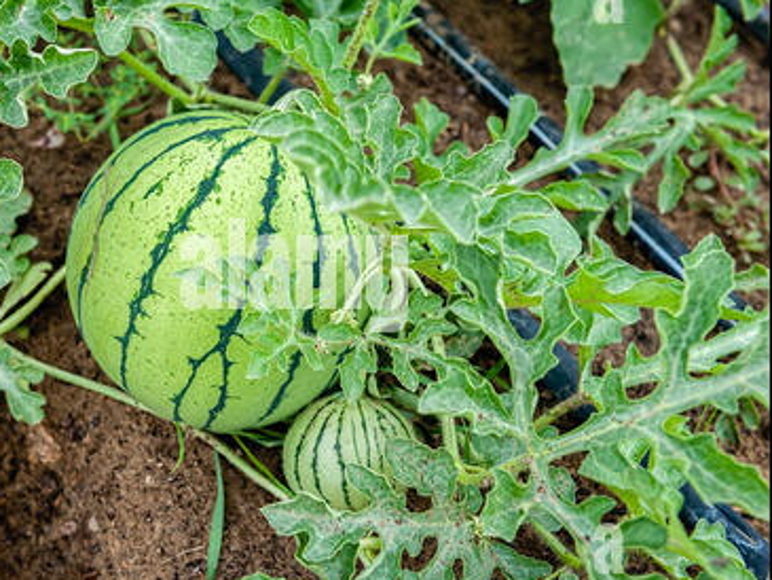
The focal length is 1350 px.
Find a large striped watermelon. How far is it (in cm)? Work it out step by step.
Location: (149, 267)
Opposite edges: (182, 115), (204, 428)
Size in the image = sqrt((204 - 182)**2 + (428 - 115)**2) = 314 px
Real size ~ 21.4 cm
Depth = focal length * real size / size in the image = 1350 * 21.4 / 314 = 92.0 cm
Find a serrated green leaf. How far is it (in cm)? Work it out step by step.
Location: (168, 32)
Opposite edges: (96, 9), (214, 37)
Size in the image = sqrt((214 - 96)**2 + (37 - 9)**2) = 121 px
Real size ~ 8.2 cm
Depth = focal length * real size / size in the image = 1350 * 8.2 / 121 = 91.5 cm
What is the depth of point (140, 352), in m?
0.934
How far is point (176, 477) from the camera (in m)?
1.068
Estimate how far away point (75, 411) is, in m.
1.110
